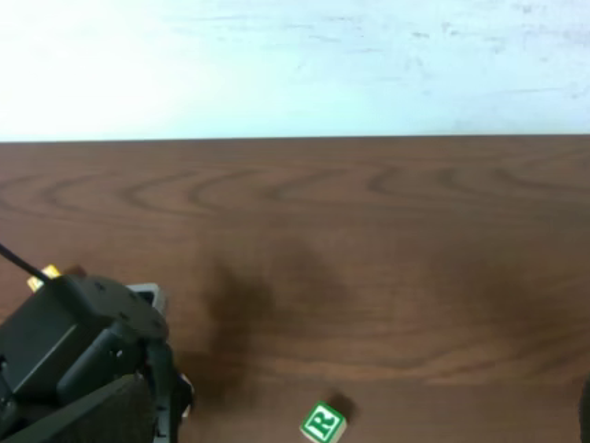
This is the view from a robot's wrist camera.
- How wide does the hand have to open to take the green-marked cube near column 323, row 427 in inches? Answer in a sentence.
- It measures about 1.3 in.
